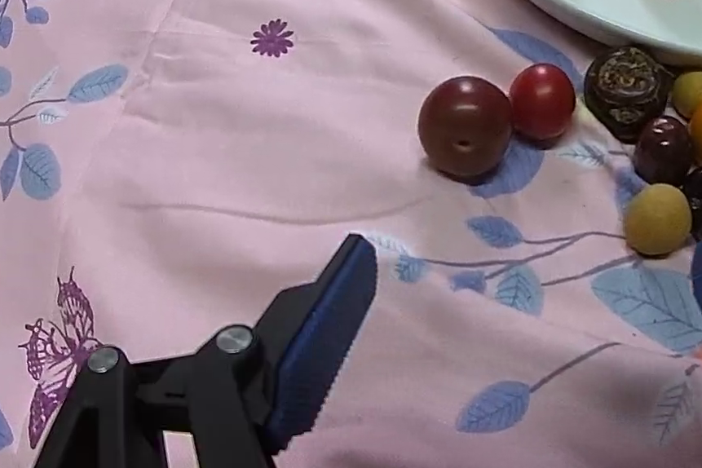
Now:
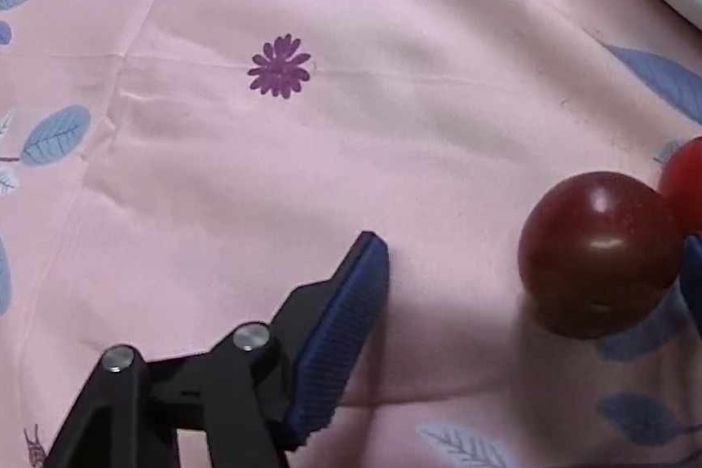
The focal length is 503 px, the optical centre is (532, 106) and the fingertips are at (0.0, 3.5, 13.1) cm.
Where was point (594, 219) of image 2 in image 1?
[461, 95]
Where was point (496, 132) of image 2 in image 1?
[411, 74]
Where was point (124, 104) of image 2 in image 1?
[156, 62]
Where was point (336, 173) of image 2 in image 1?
[309, 96]
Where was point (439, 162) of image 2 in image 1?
[375, 89]
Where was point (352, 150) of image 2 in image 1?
[320, 84]
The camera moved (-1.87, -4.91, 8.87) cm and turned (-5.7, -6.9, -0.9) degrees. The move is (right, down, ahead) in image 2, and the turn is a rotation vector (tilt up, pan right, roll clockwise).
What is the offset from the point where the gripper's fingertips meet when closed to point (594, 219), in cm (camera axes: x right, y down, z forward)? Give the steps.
Match in image 1: (461, 95)
Lens distortion: small
Without the rotation = (461, 95) rotated by (5.7, 6.9, 0.9) degrees = (522, 44)
Parallax in y = 44 - 219 = -175 px
Pixels from centre = 44 - 106 = -62 px
Depth = (focal length × move down - pixels from centre × move ahead) / parallax = (503 × (-4.91) - (-62) × 8.87) / (-175) = (-2469.73 - (-549.94)) / (-175) = -1919.79 / (-175) = 11.0 cm
Right of the camera = (x - centre x) × depth / focal length = (594 - 532) × 11.0 / 503 = 1.4 cm
Down from the camera = (y - centre y) × depth / focal length = (219 - 106) × 11.0 / 503 = 2.5 cm
Offset = (right, down, depth) - fingertips = (1.4, 2.5, 11.0) - (0.0, 3.5, 13.1) = (1.4, -1.0, -2.1) cm
If I closed now, would that point be between the fingertips? maybe
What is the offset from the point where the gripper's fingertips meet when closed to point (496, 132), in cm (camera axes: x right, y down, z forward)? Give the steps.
Match in image 1: (411, 74)
Lens distortion: small
Without the rotation = (411, 74) rotated by (5.7, 6.9, 0.9) degrees = (474, 23)
Parallax in y = 23 - 132 = -109 px
Pixels from centre = 23 - 106 = -83 px
Depth = (focal length × move down - pixels from centre × move ahead) / parallax = (503 × (-4.91) - (-83) × 8.87) / (-109) = (-2469.73 - (-736.21)) / (-109) = -1733.52 / (-109) = 15.9 cm
Right of the camera = (x - centre x) × depth / focal length = (496 - 532) × 15.9 / 503 = -1.1 cm
Down from the camera = (y - centre y) × depth / focal length = (132 - 106) × 15.9 / 503 = 0.8 cm
Offset = (right, down, depth) - fingertips = (-1.1, 0.8, 15.9) - (0.0, 3.5, 13.1) = (-1.1, -2.7, 2.8) cm
If I closed now, would that point be between the fingertips? no
